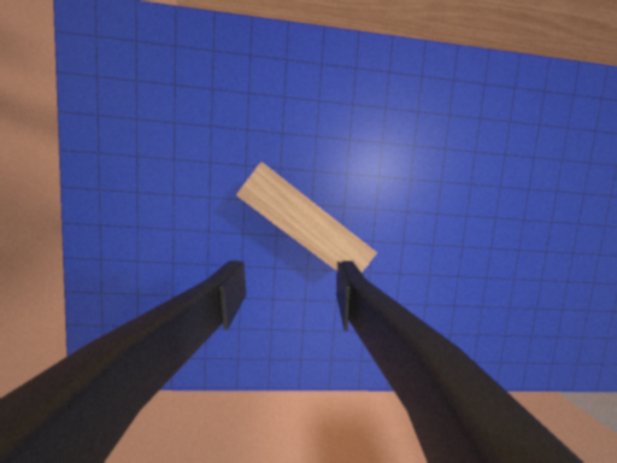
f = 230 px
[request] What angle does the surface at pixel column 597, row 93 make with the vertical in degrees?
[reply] 90
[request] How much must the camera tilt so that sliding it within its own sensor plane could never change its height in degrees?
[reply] 7
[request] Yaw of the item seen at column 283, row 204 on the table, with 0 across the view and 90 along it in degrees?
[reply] 38
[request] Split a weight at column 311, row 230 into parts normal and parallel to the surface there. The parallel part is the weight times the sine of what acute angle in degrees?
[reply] 0
